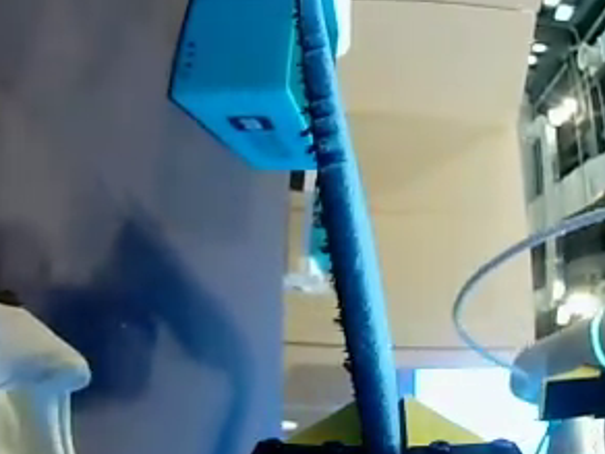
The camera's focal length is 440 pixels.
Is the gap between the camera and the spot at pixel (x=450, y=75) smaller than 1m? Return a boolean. False
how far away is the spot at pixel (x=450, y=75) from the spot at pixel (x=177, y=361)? roughly 2.59m
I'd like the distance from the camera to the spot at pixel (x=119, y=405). It's about 0.38m away.
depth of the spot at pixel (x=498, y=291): It's roughly 2.30m from the lens.
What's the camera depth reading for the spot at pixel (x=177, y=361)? It's roughly 0.51m from the lens.
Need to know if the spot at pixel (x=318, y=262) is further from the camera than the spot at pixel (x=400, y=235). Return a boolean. False
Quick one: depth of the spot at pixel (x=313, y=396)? Close to 2.21m.
